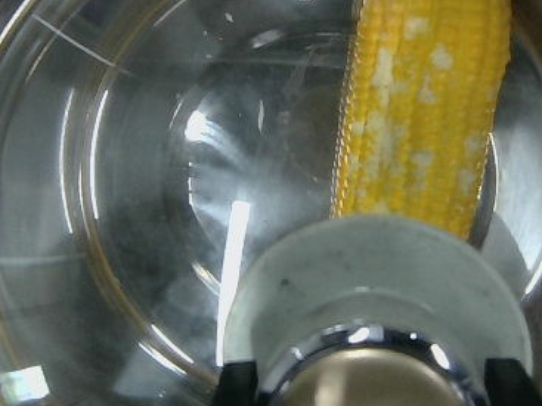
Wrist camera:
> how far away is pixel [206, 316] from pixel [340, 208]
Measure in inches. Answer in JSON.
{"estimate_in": 3.5}
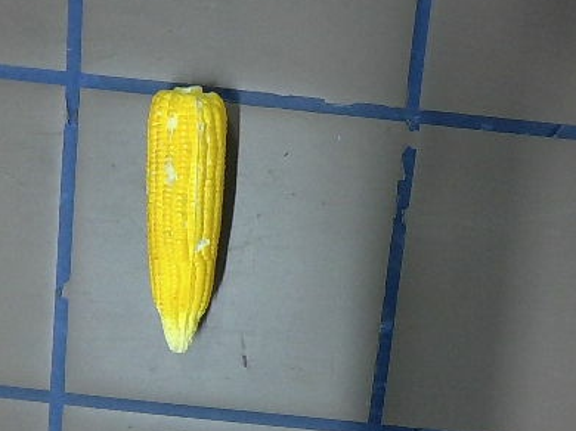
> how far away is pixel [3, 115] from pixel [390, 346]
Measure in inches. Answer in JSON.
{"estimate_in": 12.8}
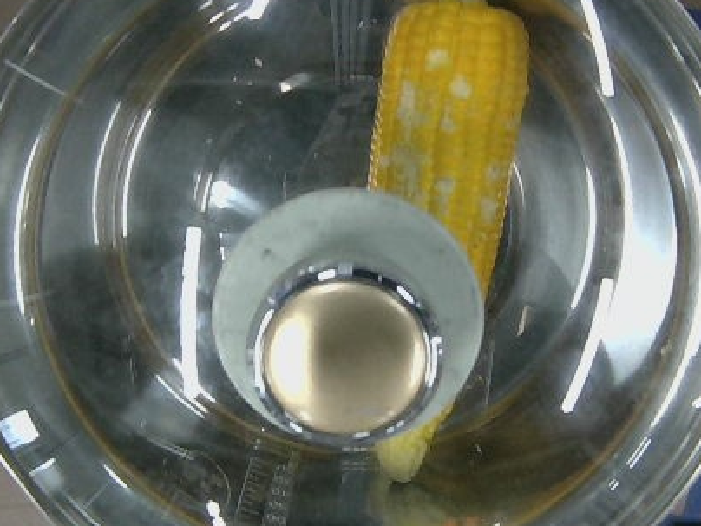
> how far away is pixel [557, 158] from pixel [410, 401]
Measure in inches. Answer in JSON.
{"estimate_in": 6.3}
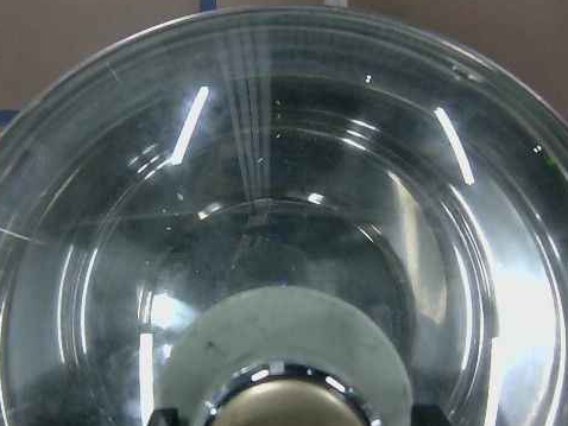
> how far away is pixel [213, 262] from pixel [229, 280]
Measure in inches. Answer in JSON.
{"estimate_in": 0.5}
